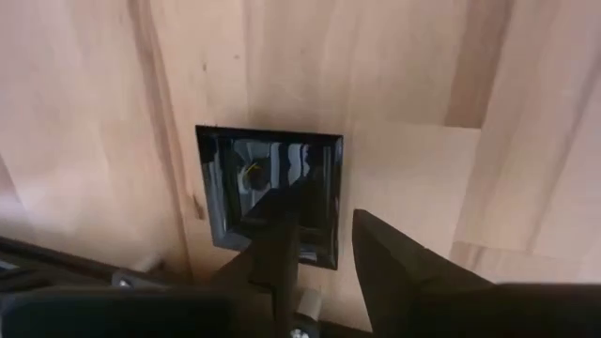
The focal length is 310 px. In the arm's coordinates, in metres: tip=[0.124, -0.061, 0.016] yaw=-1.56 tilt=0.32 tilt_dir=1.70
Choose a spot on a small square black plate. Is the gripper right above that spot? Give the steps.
Small square black plate: pixel (268, 192)
Spot straight below the gripper: (333, 209)
Offset right in the image ≈ -0.027 m
Offset up in the image ≈ 0.004 m
Image right, in the arm's axes = (cos(yaw), sin(yaw)) = (cos(-1.56), sin(-1.56)) = (0.011, -1.000)
Image up, in the arm's axes = (-sin(yaw), cos(yaw)) = (1.000, 0.011)
Move = offset right × image right + offset up × image up = -0.027 × (0.011, -1.000) + 0.004 × (1.000, 0.011) = (0.004, 0.027) m
Goal = tip + move = (0.124, -0.061) + (0.004, 0.027) = (0.128, -0.034) m
Distance to move = √(0.004² + 0.027²) = 0.027 m
Lined up (within 0.02 m)? 0.027 ≥ 0.02, so no
